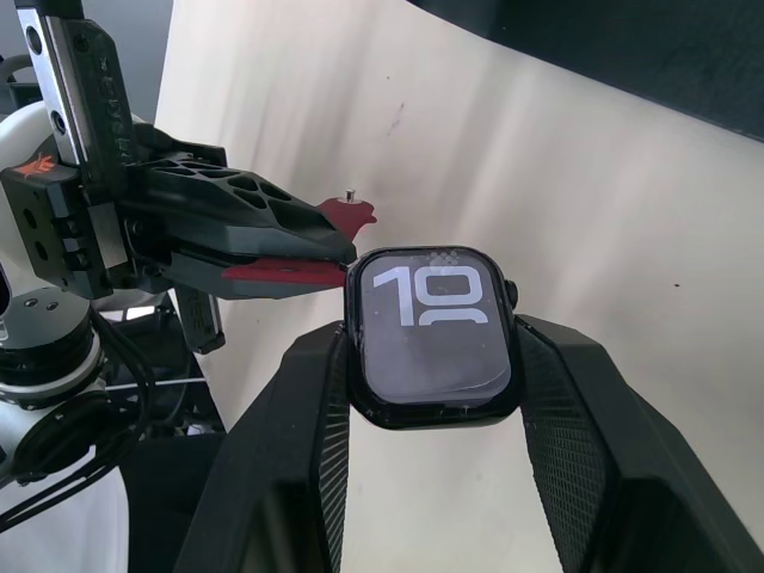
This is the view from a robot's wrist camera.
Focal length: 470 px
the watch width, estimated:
0.033 m.
